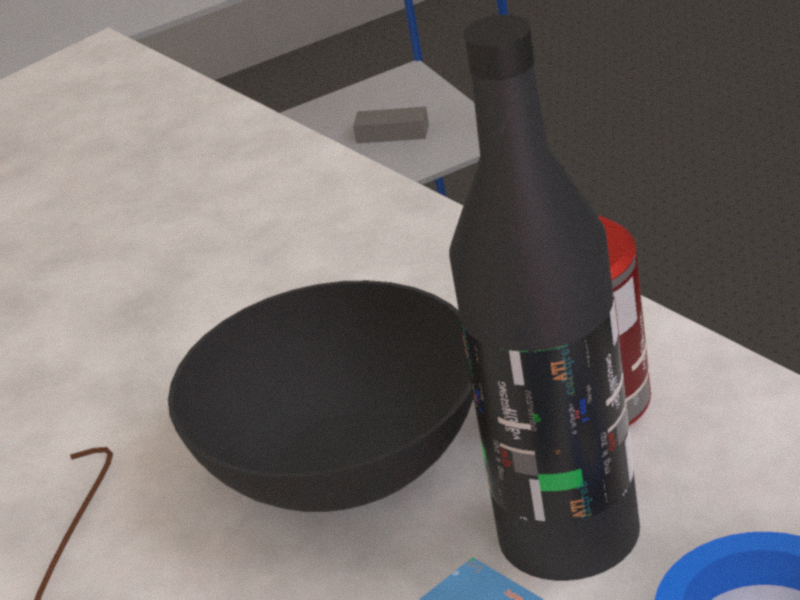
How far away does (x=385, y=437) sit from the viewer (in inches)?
43.63

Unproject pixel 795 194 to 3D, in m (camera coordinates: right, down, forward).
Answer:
(0.593, -0.158, 2.880)

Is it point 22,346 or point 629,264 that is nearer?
point 629,264

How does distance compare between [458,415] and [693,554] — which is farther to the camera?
[458,415]

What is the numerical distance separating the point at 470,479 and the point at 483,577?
0.203 metres

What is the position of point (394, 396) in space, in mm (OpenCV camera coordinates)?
(-3, 57, 1130)

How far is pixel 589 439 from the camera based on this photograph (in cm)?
94.6

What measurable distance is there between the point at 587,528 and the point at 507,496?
4.4cm

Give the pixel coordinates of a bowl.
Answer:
(325,394)

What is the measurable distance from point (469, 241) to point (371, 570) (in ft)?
0.714

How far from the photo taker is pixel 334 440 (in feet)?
3.653

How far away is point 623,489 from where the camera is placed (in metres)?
0.980

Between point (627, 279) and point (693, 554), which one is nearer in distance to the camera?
point (693, 554)

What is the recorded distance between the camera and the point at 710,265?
2766 millimetres

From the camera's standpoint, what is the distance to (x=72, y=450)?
45.35 inches

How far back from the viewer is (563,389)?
924 millimetres

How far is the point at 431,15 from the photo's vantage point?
3551mm

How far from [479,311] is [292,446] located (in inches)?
9.53
